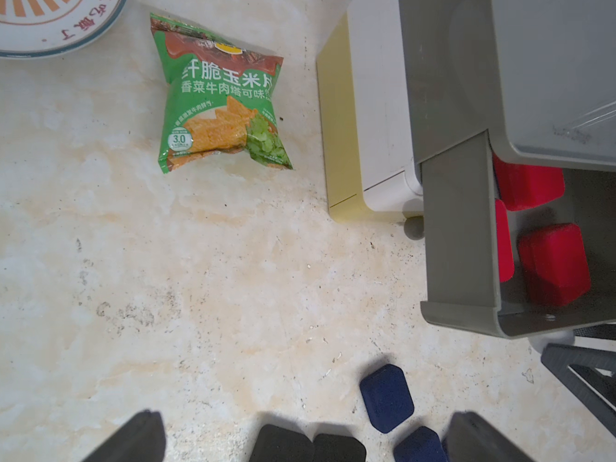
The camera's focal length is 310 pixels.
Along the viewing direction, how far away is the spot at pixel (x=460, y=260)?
20.4 cm
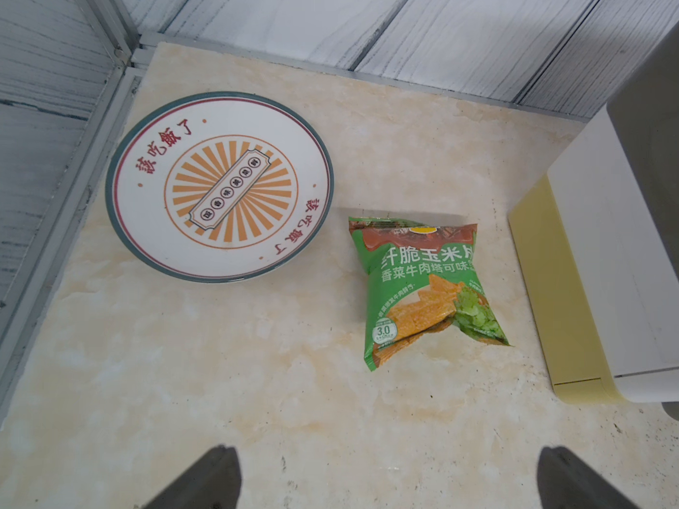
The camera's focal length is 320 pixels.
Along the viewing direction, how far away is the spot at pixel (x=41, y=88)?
37.4 cm
